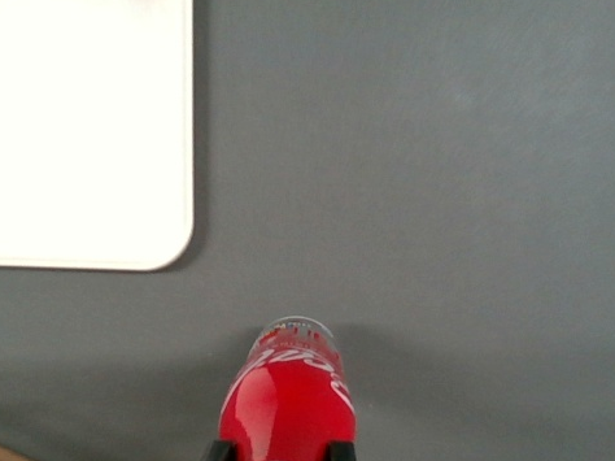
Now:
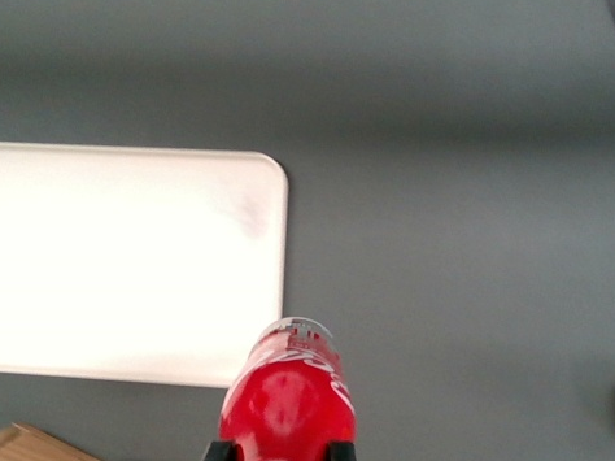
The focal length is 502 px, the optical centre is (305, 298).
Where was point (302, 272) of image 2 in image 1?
[229, 53]
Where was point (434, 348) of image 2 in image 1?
[459, 181]
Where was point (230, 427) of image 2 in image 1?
moved
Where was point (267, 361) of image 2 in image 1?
moved
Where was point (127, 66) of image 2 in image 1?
out of view
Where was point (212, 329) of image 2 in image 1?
[78, 161]
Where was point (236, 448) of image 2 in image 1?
on the gripper
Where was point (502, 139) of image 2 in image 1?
out of view
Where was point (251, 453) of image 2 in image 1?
moved
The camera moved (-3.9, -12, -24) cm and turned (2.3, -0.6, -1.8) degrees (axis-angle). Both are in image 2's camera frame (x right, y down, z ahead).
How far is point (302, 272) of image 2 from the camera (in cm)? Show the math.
Match in image 1: (229, 53)
Lens distortion: small
With the camera's turn undone = (229, 53) rotated by (-2.3, 0.6, 1.8) degrees = (243, 76)
Disparity in y = 76 - 272 = -196 px
Pixels from centre = 76 - 298 = -222 px
Depth = (focal length · move down - pixels from centre · move ahead) / disparity = (502 · (-12) - (-222) · (-24)) / (-196) = (-6024 - 5328) / (-196) = -11352 / (-196) = 57.9 cm
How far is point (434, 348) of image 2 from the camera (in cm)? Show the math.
Match in image 1: (459, 181)
Lens distortion: small
With the camera's turn undone = (459, 181) rotated by (-2.3, 0.6, 1.8) degrees = (467, 207)
Disparity in y = 207 - 348 = -141 px
Pixels from centre = 207 - 298 = -91 px
Depth = (focal length · move down - pixels from centre · move ahead) / disparity = (502 · (-12) - (-91) · (-24)) / (-141) = (-6024 - 2184) / (-141) = -8208 / (-141) = 58.2 cm
